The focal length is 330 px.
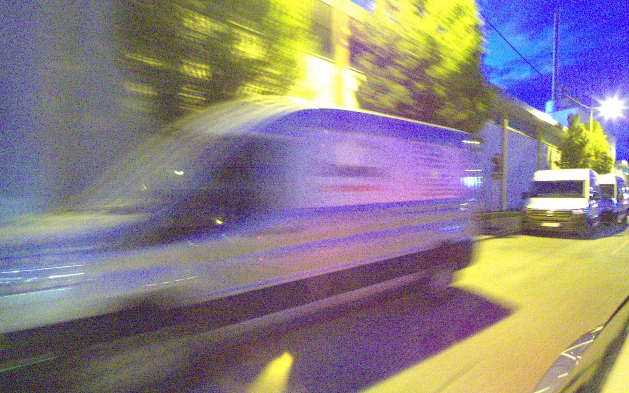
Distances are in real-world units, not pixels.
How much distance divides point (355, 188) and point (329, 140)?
1.84 feet

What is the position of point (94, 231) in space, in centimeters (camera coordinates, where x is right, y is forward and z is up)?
(-138, 208, -24)

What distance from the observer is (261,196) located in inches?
105

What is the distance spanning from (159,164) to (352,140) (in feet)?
7.50

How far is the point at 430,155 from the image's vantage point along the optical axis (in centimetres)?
428

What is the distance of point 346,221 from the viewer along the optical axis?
330 cm

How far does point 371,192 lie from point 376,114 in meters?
0.85

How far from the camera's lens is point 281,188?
9.48 ft

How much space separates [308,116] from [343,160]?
0.57 m

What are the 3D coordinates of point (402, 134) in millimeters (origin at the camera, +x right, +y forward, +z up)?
(1107, 3910, 674)

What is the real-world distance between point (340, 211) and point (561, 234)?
12.5 metres

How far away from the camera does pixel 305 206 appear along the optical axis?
119 inches

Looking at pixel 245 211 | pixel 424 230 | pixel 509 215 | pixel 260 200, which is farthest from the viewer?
pixel 509 215

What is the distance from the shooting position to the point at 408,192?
3.95m

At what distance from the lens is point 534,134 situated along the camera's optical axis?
27.5 m

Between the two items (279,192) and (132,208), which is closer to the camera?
(132,208)

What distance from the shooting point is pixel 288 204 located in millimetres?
2930

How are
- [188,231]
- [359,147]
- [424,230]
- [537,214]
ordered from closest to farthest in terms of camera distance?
[359,147]
[188,231]
[424,230]
[537,214]

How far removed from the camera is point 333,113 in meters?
3.29

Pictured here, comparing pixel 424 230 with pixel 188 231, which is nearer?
pixel 188 231

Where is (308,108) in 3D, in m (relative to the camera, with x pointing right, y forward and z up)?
(-0.02, 3.15, 0.78)

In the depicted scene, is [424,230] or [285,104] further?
[424,230]

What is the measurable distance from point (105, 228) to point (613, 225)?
67.9ft
